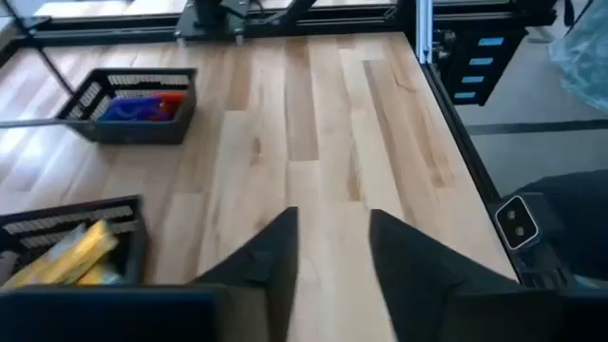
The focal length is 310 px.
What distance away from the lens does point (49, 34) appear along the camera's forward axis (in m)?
0.57

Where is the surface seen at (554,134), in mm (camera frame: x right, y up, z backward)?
(1285, 202, -1574)

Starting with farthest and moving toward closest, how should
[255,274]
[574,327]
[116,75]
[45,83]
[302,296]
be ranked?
1. [45,83]
2. [116,75]
3. [302,296]
4. [255,274]
5. [574,327]

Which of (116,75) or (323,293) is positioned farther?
(116,75)

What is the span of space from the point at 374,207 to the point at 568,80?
2181 mm

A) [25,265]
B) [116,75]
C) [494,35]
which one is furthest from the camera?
[494,35]

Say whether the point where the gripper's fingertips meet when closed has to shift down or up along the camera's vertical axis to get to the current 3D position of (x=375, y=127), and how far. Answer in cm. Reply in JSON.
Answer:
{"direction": "up", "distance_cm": 8.3}

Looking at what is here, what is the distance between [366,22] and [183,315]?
62.7 centimetres

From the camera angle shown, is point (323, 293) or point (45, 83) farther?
point (45, 83)

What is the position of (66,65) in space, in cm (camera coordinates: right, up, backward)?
(-42.3, 19.2, -53.9)

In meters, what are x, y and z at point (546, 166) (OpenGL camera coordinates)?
(1.146, 0.032, -1.449)

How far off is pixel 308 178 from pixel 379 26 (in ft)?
1.22

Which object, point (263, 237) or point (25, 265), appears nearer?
point (263, 237)

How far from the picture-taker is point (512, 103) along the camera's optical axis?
172.7cm

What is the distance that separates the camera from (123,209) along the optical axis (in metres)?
0.30

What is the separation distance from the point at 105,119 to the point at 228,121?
6.37 inches

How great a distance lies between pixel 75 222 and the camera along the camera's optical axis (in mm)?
305

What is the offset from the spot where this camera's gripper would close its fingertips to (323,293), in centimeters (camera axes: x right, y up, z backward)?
(0.7, -9.5, -18.4)

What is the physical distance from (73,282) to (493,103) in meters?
2.00

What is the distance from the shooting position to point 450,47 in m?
0.60

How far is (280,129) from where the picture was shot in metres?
0.43

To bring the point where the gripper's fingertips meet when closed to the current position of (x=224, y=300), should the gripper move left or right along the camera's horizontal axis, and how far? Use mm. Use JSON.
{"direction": "left", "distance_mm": 20}

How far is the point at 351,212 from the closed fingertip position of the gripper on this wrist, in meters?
0.24

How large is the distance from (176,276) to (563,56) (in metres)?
2.46

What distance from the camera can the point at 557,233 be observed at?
0.880ft

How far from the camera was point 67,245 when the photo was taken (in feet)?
0.91

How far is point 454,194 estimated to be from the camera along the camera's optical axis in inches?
14.08
